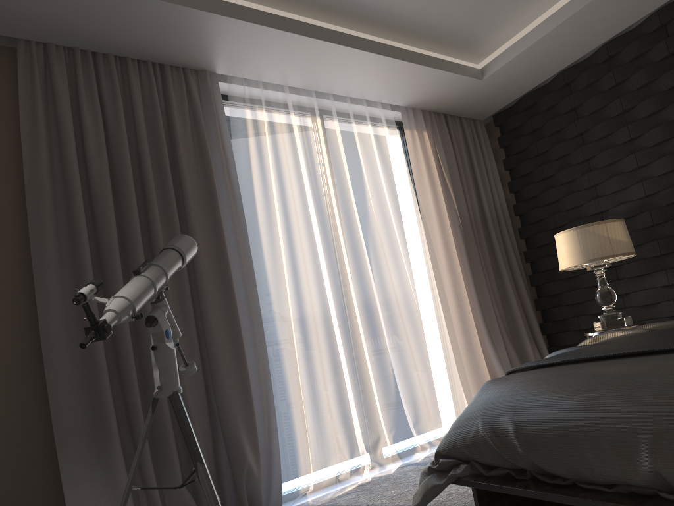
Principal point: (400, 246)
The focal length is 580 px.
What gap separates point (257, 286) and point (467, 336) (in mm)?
1662

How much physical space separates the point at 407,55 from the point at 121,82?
1.71 m

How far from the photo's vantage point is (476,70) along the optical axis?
166 inches

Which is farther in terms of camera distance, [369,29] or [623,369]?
[369,29]

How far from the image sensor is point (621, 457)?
1512mm

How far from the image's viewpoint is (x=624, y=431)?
1507 mm

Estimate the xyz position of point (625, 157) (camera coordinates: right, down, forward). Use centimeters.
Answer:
(153, -61, 394)

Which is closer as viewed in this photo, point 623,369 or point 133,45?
point 623,369

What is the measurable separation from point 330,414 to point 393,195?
5.29 ft

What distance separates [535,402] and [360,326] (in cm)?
192

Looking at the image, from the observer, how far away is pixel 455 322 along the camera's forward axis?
4.23 meters

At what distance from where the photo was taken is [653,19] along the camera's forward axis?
3.68 meters

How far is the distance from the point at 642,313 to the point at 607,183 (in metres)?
0.93

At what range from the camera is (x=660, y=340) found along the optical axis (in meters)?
1.79

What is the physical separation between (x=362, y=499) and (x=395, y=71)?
261 cm

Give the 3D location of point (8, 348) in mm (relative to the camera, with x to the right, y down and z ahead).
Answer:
(-1698, 436, 2504)

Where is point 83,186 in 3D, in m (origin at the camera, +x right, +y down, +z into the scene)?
(-1.55, -0.29, 2.82)

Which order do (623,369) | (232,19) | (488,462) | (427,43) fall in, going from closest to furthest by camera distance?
(623,369) < (488,462) < (232,19) < (427,43)

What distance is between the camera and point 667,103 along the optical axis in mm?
3654

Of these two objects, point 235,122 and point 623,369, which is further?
point 235,122

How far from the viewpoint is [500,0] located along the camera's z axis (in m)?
3.56

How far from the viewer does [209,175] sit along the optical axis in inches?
124

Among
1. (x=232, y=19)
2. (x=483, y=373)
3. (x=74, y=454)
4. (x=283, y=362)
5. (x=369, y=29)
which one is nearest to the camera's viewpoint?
(x=74, y=454)
